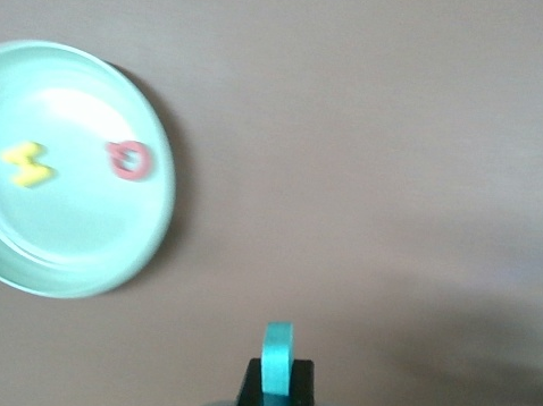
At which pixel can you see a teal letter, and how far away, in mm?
(278, 368), 133 mm

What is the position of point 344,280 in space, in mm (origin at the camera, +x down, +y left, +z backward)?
(65, -62, -362)

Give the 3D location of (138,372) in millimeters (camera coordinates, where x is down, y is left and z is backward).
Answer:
(154, 121, -399)

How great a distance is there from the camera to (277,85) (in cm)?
35.1

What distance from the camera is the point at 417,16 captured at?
0.330 meters

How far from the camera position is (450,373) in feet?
1.181

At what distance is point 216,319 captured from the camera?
15.04 inches

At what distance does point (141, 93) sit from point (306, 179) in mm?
148

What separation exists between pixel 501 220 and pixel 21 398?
460 millimetres

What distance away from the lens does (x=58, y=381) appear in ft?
1.349

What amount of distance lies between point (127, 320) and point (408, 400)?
10.16 inches

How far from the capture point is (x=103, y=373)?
0.404 metres

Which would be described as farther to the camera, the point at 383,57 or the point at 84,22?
the point at 84,22

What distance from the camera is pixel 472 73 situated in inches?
12.97

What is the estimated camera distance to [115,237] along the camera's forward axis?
0.376 metres

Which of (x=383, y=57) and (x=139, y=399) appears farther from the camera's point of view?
(x=139, y=399)

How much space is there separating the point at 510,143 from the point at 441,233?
0.087m
